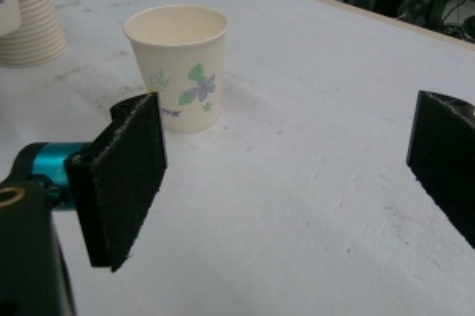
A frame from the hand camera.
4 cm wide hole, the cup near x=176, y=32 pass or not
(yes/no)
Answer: No.
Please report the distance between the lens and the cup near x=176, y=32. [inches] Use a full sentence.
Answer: The z-distance from the camera to the cup near x=176, y=32 is 10.9 in.
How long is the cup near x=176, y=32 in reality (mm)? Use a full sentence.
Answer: From one end to the other, the cup near x=176, y=32 is roughly 99 mm.
